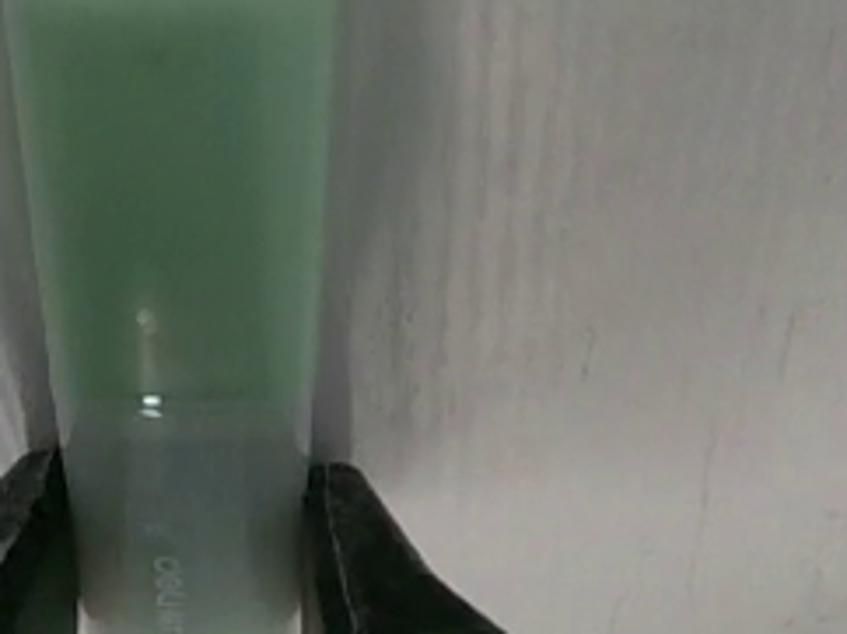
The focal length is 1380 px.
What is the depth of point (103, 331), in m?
0.122
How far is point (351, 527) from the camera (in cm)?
12.0
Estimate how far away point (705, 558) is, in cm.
16.3
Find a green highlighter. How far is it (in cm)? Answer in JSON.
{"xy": [173, 26], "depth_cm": 10.4}
